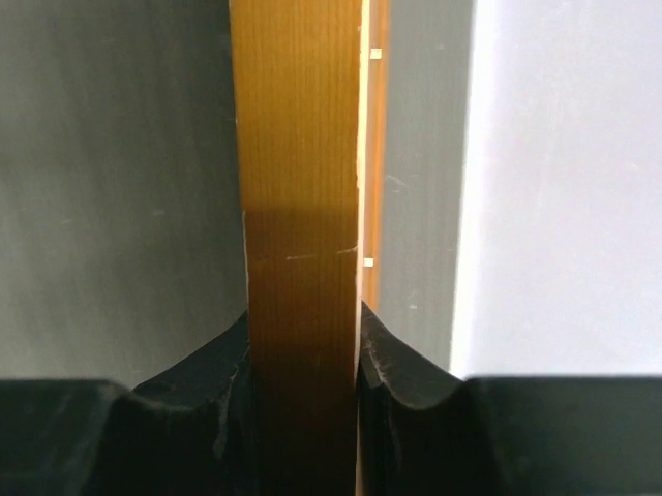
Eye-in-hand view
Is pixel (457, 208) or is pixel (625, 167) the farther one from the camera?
Pixel (457, 208)
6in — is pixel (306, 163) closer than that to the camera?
Yep
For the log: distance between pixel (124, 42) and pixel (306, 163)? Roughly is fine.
8in
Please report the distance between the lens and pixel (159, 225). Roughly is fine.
11in
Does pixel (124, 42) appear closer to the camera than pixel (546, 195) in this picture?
Yep
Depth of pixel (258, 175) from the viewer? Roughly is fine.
3in
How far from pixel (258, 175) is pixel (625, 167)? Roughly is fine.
20in
